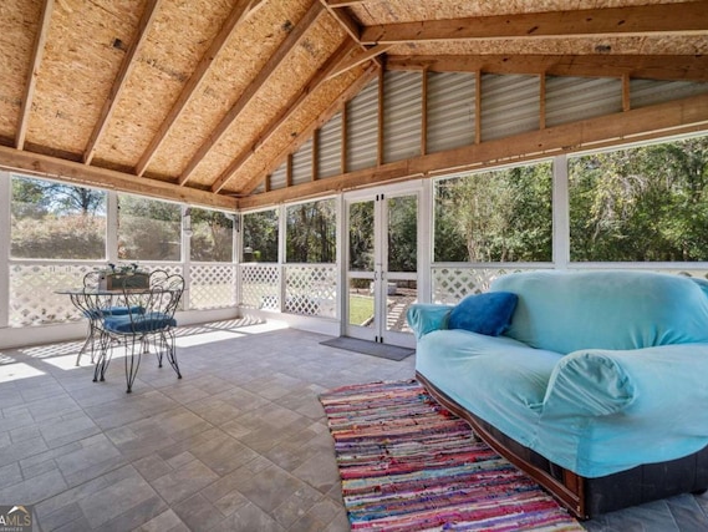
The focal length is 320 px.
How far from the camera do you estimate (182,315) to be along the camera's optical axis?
18.5ft

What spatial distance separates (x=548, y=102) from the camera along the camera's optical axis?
341 centimetres

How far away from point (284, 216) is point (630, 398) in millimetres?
5472

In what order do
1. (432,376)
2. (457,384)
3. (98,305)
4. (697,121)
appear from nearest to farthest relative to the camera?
(457,384) < (432,376) < (697,121) < (98,305)

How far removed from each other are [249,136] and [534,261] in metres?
4.54

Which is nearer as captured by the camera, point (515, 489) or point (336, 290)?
point (515, 489)

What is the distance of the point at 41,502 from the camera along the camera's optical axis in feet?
4.56

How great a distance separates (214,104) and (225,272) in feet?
10.7

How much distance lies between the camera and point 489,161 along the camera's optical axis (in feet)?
12.1

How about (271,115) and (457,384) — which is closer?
(457,384)

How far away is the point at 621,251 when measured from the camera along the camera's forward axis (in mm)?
3586

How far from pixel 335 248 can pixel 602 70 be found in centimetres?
374

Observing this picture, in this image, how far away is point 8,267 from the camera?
13.3 ft

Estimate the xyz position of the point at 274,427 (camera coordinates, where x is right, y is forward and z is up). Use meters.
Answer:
(-0.52, 2.09, -1.06)

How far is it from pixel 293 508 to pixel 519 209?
459 centimetres

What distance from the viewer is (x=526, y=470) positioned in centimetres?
155

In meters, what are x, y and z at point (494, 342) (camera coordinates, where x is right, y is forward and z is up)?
(0.93, 2.13, -0.50)

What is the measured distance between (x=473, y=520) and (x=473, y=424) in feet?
2.17

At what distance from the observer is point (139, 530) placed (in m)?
1.25

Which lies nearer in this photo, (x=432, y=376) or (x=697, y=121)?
(x=432, y=376)

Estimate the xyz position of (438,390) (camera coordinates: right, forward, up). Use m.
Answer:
(0.61, 2.34, -0.90)

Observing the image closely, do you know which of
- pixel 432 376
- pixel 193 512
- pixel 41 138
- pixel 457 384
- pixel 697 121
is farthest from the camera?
pixel 41 138

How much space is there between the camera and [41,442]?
1.87 meters
